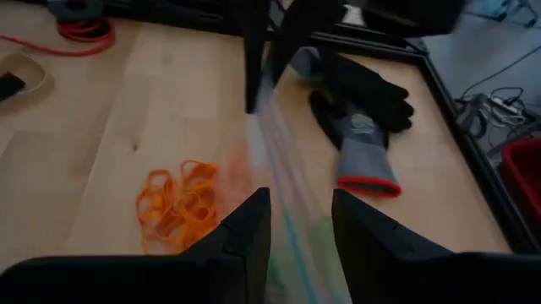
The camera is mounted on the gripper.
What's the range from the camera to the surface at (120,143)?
12.4 inches
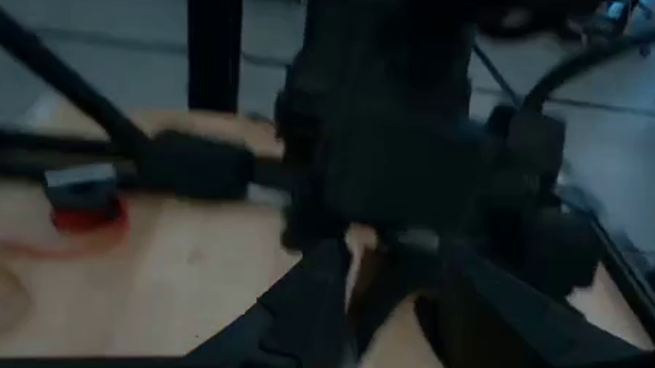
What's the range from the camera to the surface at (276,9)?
138.3 inches
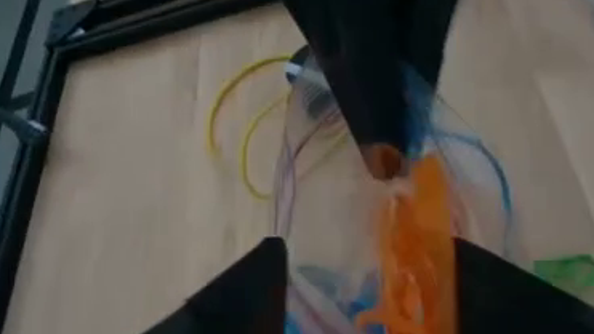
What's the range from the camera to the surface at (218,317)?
2.8 inches
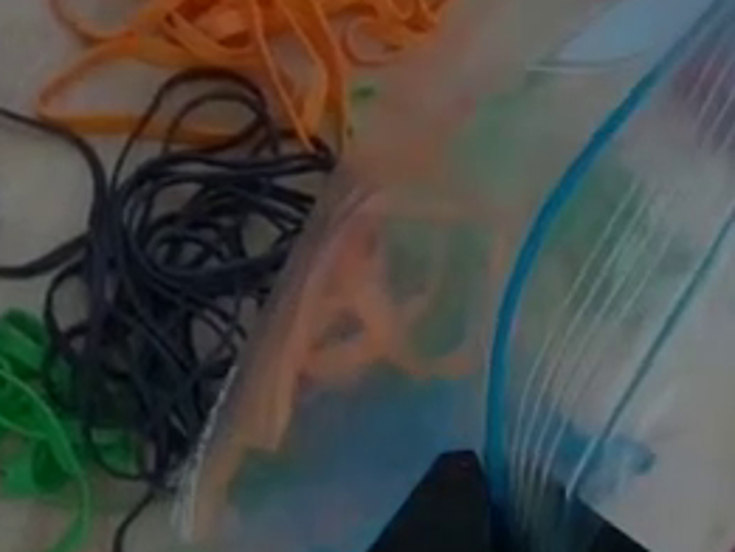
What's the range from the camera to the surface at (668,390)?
12.9 inches
